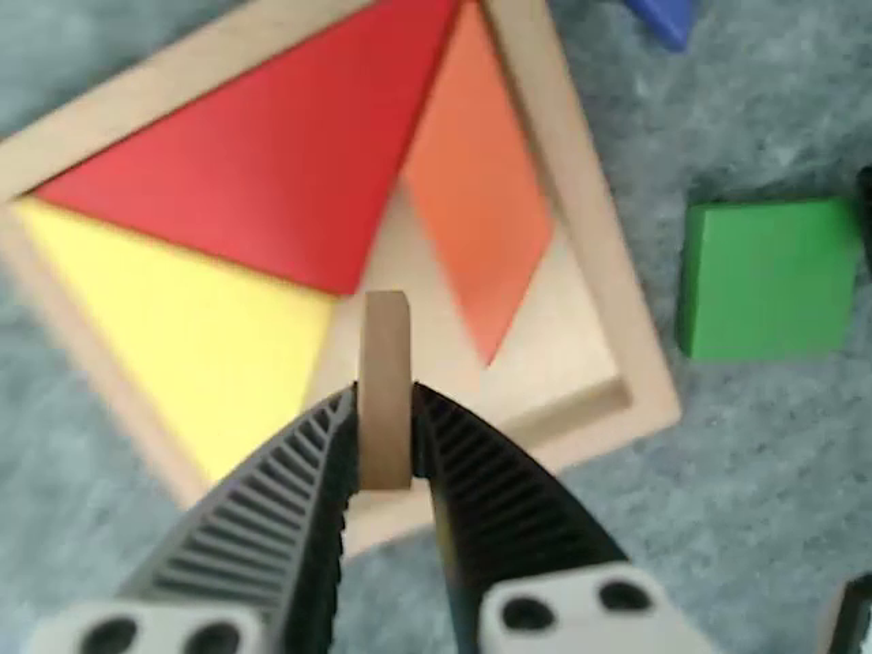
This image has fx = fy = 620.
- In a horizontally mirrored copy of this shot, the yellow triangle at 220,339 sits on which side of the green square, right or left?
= right
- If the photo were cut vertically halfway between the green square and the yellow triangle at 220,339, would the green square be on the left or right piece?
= right
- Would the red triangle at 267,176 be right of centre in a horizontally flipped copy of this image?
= yes
